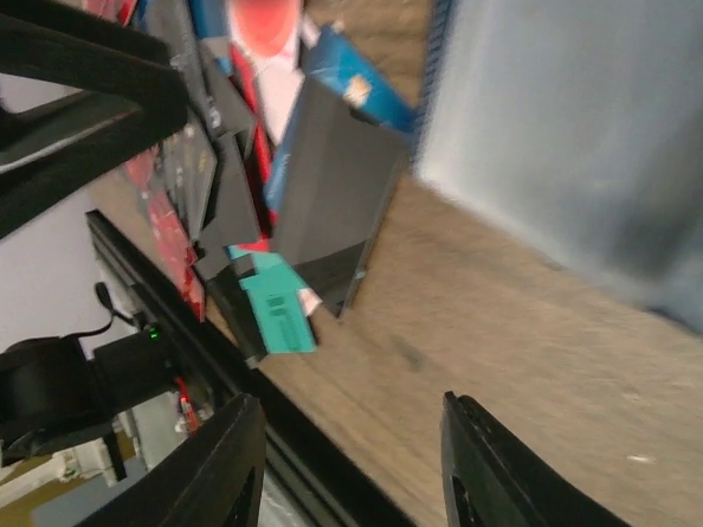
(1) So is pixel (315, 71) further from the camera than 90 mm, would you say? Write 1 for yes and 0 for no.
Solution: 1
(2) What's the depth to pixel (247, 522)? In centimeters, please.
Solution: I'd say 8.6 cm.
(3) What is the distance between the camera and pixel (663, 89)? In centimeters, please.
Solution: Around 8.1 cm.
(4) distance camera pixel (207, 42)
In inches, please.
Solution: 8.5 in or so.
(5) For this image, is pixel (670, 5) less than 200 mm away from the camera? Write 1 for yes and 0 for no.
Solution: 1
